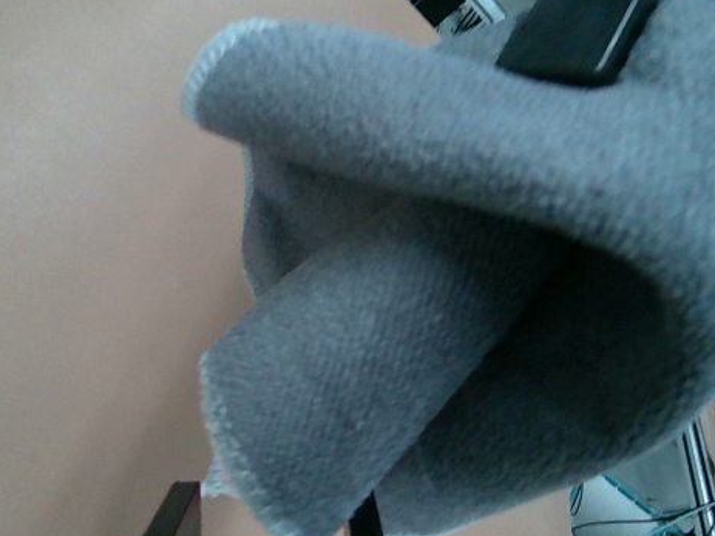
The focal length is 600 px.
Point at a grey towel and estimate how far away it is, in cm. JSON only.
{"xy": [477, 269], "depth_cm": 12.0}
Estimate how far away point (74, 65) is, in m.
0.633
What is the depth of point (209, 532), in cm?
50.3
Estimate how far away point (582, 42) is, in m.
0.115
